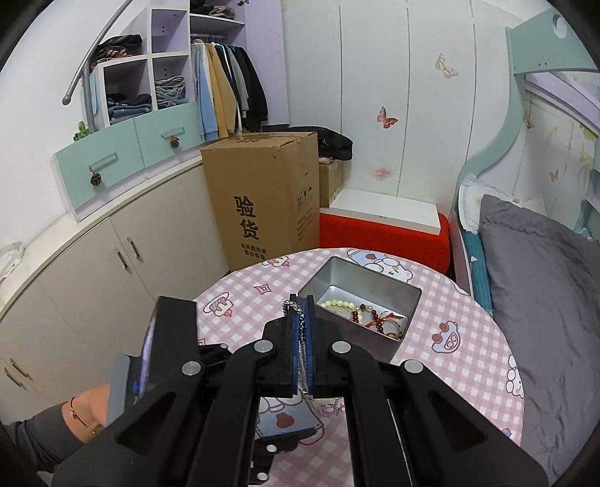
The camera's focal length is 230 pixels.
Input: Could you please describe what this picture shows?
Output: The picture shows a bedroom in which a black gripper is positioned over a round table with a pink checked cloth and a metal tray of beaded jewellery, with cabinets, a cardboard box and a bed around it.
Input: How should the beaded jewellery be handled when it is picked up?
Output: Gently, without pulling on the strands.
Input: Tell me the distance from the viewpoint to the tall cardboard box at [262, 198].
Output: around 925 millimetres
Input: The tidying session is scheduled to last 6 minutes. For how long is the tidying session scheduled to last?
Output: The tidying session is scheduled to last 6 minutes.
